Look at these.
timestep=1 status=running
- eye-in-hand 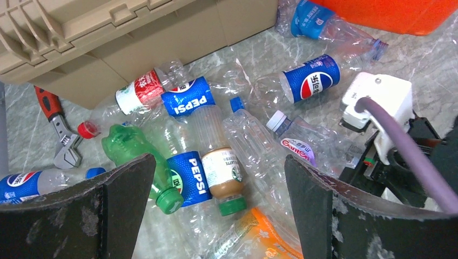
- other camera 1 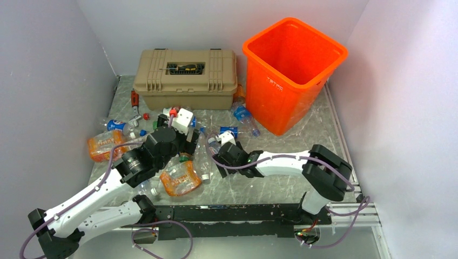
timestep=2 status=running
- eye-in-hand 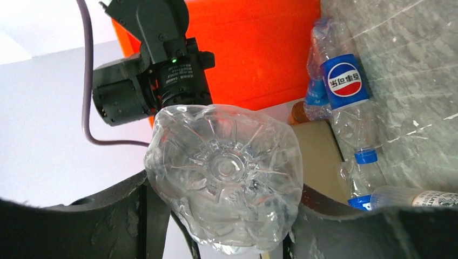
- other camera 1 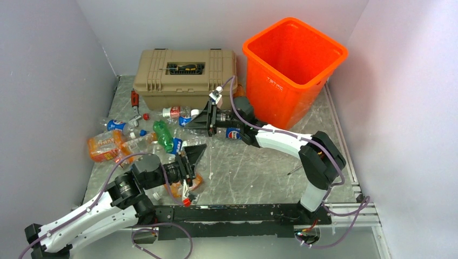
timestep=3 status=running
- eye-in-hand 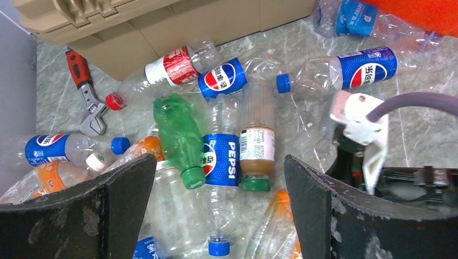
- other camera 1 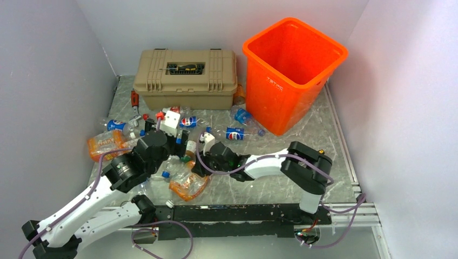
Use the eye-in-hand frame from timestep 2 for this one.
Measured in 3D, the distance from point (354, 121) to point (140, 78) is 301 mm.
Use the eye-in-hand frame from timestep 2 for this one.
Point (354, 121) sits 347 mm from the camera.
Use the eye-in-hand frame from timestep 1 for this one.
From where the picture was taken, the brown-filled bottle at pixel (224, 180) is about 332 mm away.
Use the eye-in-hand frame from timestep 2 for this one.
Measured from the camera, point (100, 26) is 818 mm away.
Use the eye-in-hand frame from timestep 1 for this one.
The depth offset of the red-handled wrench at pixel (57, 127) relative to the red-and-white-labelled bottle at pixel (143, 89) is 71 mm.
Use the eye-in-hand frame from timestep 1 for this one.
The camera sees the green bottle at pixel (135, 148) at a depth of 328 mm.
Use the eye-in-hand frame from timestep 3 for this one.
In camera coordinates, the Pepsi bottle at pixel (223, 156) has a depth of 339 mm.
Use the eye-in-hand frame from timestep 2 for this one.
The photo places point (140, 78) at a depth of 246 mm.
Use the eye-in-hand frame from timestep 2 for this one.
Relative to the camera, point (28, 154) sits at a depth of 755 mm.
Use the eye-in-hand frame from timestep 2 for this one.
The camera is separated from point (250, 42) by 453 mm.
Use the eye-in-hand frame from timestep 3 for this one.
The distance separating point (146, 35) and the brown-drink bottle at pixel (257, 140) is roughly 246 mm.
